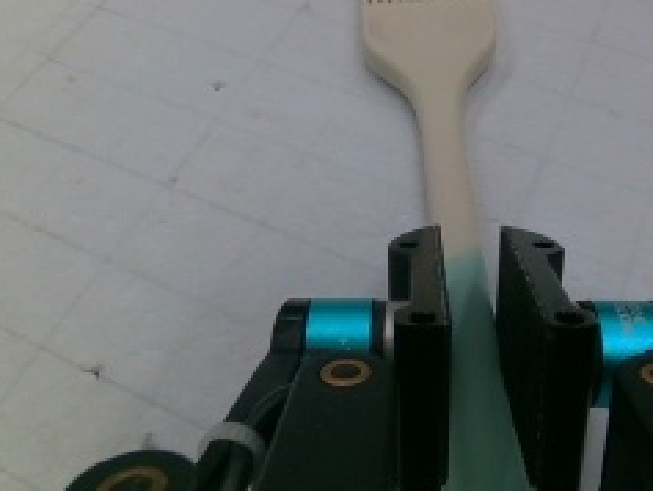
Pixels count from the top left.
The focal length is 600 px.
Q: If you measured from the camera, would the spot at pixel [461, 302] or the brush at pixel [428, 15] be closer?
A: The spot at pixel [461, 302] is nearer the lens.
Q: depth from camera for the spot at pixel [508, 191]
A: I'd estimate 12.5 centimeters.
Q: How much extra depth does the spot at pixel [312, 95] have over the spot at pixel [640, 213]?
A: My estimate is 2.5 centimeters.
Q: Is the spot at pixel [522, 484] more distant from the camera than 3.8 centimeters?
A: Yes.
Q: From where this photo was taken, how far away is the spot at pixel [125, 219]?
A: That's 13.2 centimeters.
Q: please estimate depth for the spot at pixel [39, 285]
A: Approximately 12.7 centimeters.
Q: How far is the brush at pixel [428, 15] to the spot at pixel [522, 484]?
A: Just about 10.4 centimeters.
